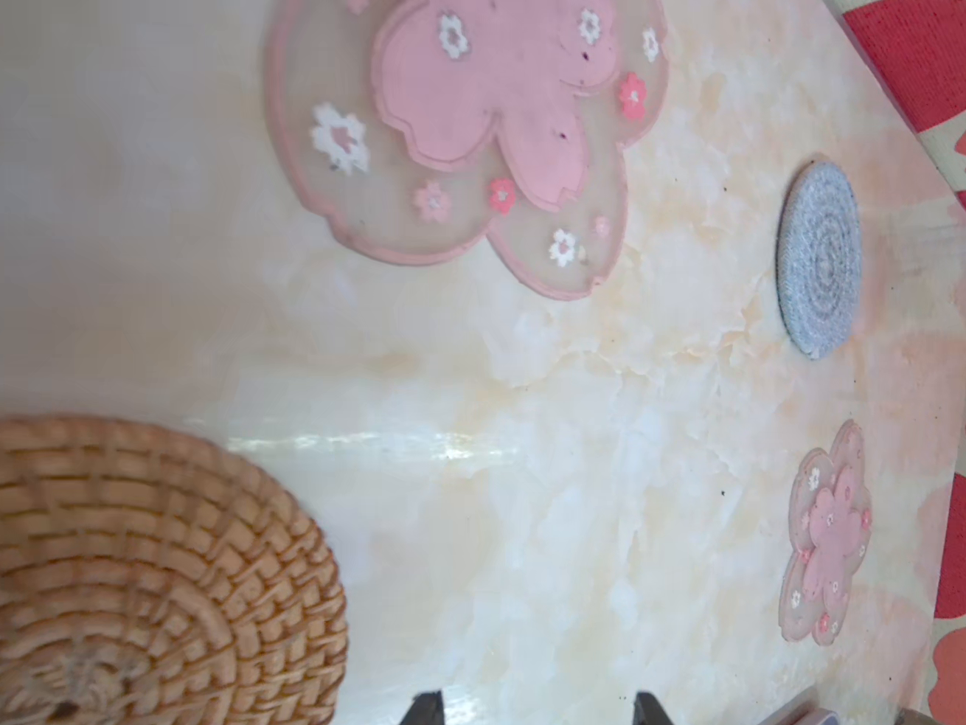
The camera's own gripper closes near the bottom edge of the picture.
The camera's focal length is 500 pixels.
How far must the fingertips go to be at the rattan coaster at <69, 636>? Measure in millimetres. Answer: 91
